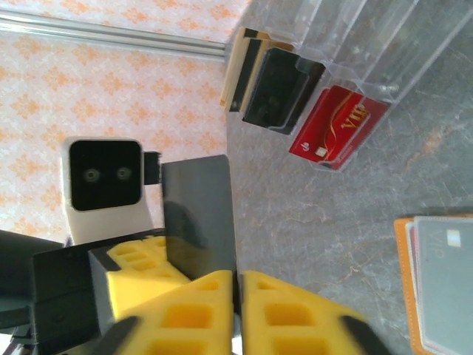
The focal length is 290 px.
Could you work out how far sideways the hand needs to shift to line up with the dark card at (198, 214), in metres? Use signs: + is right. Answer: -0.016
